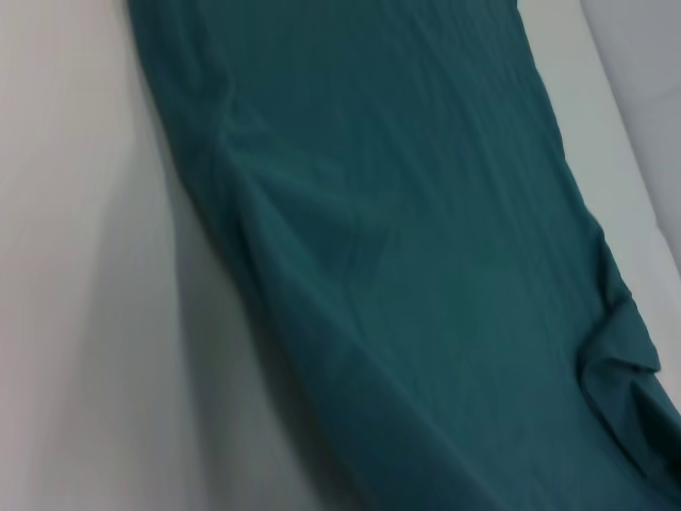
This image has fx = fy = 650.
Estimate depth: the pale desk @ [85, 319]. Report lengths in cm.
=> I'd say 19.7 cm.
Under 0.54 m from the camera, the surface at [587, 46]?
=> Nope
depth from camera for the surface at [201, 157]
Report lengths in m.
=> The depth is 0.253 m.
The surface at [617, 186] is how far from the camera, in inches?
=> Approximately 32.0 in.
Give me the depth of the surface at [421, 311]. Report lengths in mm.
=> The depth is 346 mm.
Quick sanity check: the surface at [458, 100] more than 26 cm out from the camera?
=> Yep
